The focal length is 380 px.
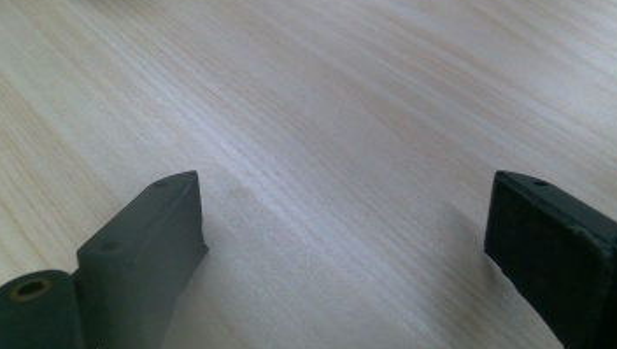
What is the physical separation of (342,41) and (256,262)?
0.086m

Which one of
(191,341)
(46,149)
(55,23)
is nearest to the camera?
(191,341)

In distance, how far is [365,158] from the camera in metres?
0.117

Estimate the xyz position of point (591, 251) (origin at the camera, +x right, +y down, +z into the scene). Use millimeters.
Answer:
(45, 12, 60)

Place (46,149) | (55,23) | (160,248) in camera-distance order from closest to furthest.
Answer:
(160,248) < (46,149) < (55,23)

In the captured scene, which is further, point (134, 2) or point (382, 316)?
point (134, 2)

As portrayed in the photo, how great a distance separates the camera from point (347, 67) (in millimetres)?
134

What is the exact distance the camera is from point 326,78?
13.1 centimetres

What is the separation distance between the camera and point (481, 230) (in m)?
0.108

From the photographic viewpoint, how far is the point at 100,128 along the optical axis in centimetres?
11.9

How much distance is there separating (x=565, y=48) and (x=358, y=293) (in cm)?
12.3

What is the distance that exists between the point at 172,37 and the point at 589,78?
15.2 centimetres

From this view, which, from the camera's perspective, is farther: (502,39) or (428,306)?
(502,39)

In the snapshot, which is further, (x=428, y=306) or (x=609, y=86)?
(x=609, y=86)

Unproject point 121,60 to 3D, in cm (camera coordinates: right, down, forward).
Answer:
(-6.5, -4.0, 13.2)

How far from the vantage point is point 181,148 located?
4.60 inches

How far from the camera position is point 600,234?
0.060m

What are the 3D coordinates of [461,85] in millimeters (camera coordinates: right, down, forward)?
(54, -31, 132)

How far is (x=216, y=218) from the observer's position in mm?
107

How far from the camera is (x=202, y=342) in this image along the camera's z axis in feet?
0.304

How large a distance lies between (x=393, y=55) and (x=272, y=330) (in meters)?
0.100

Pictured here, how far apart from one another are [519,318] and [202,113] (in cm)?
10.8

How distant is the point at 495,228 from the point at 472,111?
0.054 meters
